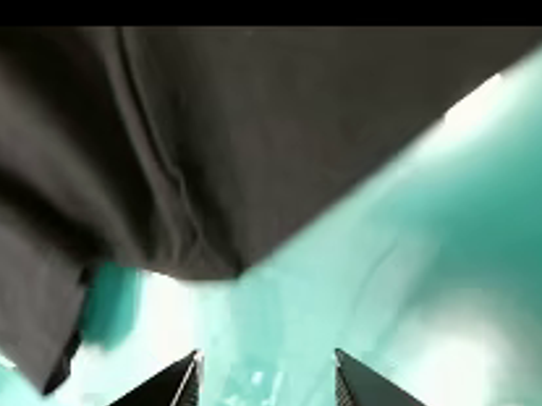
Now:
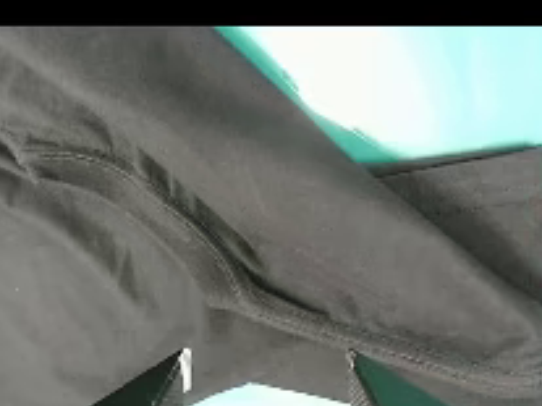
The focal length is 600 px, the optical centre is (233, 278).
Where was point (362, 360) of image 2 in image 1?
on the gripper
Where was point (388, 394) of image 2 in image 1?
on the gripper
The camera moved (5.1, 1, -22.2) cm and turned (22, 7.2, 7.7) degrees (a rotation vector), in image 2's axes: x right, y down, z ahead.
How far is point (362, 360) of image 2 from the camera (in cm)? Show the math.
Same point in image 1: it moves with the camera, so can't triangulate
Depth ≈ 15.4 cm
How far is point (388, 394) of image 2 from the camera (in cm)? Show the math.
Same point in image 1: it moves with the camera, so can't triangulate
Depth ≈ 13.2 cm
